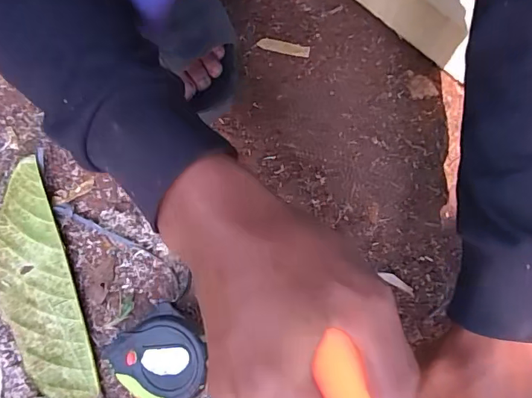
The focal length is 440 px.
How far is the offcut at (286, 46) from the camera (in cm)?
50.2
